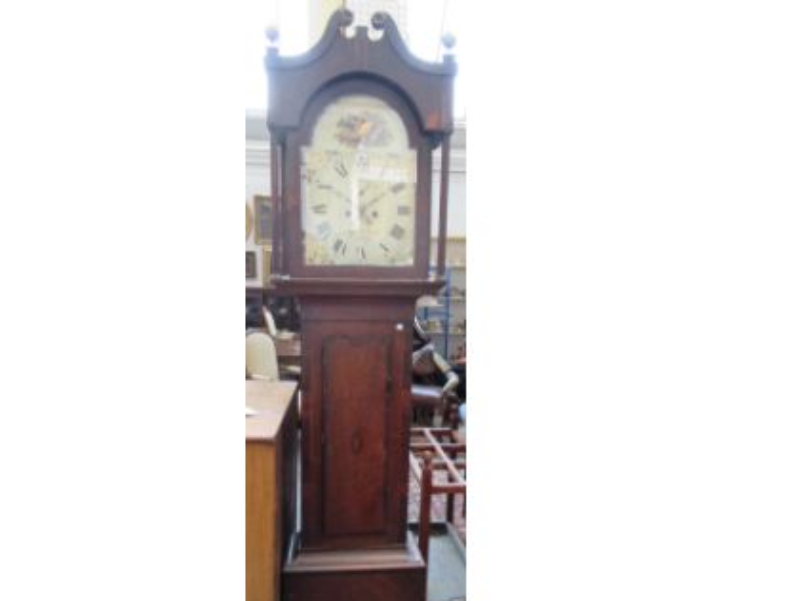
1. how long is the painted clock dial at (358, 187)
It measures roughly 0.50 m.
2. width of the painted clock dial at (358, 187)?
It's about 0.33 m across.
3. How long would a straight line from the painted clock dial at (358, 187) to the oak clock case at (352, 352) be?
I'd say 0.50 m.
